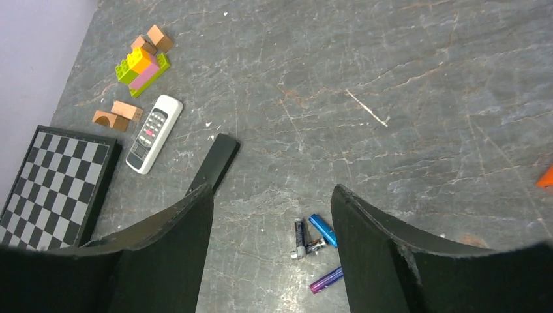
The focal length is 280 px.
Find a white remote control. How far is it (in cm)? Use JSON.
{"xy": [149, 143], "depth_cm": 45.4}
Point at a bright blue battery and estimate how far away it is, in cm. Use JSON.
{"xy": [319, 224], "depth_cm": 30.2}
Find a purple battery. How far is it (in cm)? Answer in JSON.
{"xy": [334, 275], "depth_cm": 28.2}
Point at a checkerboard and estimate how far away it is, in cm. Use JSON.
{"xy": [54, 201], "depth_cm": 52.9}
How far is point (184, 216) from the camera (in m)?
0.10
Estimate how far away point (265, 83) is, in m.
0.40
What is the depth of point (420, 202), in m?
0.27
